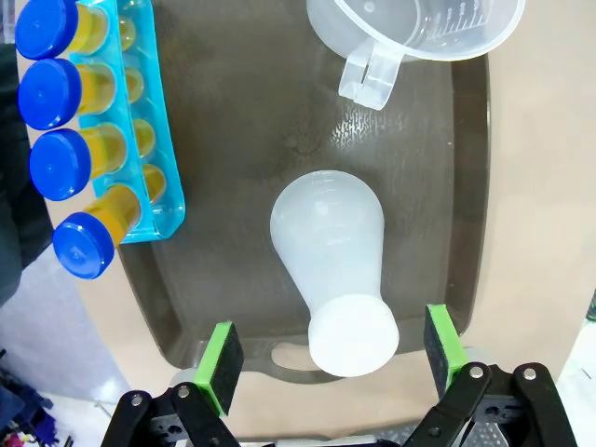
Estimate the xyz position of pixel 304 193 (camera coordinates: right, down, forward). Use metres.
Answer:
(0.003, -0.023, 0.219)

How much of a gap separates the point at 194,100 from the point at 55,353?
2.135 m

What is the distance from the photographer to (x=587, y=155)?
24.3 centimetres

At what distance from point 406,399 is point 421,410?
0.040m

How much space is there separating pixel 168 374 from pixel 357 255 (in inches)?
11.13

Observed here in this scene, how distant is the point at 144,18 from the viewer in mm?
182

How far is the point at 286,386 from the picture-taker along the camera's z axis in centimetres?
34.4

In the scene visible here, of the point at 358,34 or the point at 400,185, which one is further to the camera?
the point at 400,185

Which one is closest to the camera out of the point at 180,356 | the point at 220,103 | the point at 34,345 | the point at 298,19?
the point at 298,19

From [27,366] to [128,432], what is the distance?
102.66 inches

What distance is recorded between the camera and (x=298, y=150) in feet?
0.782

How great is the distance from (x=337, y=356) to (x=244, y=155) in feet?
0.525

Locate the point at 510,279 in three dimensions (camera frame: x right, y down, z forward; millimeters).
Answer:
(214, 52, 296)

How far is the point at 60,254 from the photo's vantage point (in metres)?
0.143

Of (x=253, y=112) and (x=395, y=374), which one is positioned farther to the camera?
(x=395, y=374)

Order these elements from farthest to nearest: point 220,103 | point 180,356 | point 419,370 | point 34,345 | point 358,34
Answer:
point 34,345 → point 419,370 → point 180,356 → point 220,103 → point 358,34

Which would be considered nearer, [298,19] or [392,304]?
[298,19]

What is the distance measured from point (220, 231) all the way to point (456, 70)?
220 mm

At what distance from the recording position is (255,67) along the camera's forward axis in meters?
0.214

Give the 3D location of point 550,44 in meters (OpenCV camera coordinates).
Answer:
(0.219, -0.161, 0.203)

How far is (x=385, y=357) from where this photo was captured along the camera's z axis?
5.30 inches

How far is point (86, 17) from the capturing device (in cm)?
12.7

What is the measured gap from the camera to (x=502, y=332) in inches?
12.78
